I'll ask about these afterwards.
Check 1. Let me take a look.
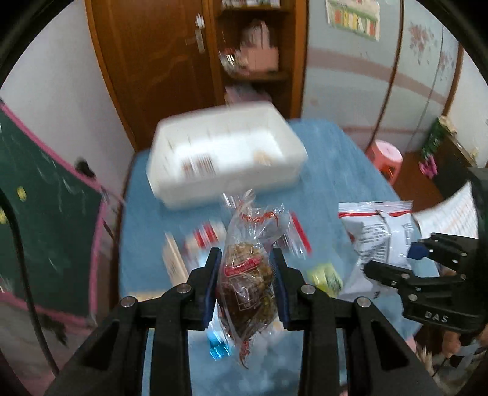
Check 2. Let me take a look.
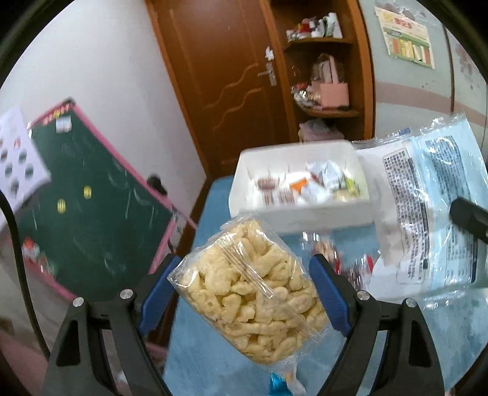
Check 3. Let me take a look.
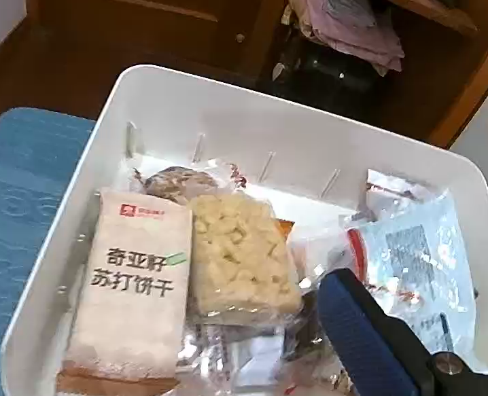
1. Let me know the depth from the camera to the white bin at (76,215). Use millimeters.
~221 mm
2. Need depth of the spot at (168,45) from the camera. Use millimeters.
~1456 mm
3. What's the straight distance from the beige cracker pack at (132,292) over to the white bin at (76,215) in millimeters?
~54 mm
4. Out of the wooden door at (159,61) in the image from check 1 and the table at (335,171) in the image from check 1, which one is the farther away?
the wooden door
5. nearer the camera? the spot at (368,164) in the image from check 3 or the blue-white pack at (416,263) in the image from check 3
the blue-white pack at (416,263) in the image from check 3
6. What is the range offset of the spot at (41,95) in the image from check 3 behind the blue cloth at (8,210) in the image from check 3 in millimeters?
~924 mm
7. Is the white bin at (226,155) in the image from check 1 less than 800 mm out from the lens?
yes
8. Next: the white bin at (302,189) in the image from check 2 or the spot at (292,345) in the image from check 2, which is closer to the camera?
the spot at (292,345) in the image from check 2
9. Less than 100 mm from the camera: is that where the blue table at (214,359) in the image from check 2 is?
no
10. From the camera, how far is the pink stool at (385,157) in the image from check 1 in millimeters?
~997 mm
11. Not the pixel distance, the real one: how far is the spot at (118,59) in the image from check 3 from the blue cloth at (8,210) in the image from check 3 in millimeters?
~1258 mm
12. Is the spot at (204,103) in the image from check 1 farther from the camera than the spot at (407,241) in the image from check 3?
yes
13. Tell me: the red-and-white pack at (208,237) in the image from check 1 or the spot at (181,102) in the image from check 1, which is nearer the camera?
the red-and-white pack at (208,237) in the image from check 1
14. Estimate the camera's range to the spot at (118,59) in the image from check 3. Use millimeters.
~1396 mm
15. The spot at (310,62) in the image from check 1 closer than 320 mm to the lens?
no
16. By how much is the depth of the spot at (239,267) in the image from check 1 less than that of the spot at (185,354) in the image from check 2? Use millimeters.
142 mm
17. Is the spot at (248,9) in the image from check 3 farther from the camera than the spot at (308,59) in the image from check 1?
yes
